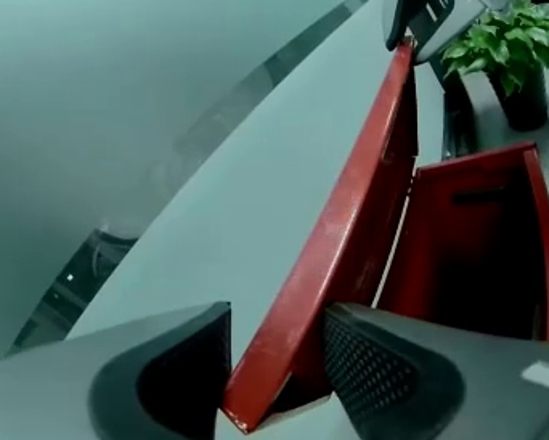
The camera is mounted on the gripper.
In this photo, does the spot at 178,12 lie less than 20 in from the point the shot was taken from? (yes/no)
Yes

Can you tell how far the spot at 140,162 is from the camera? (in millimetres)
225 mm

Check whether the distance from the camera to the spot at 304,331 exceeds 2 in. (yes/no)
Yes

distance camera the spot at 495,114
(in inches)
34.1 in

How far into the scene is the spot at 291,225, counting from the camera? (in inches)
13.8 in

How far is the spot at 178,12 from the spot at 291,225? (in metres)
0.338 m

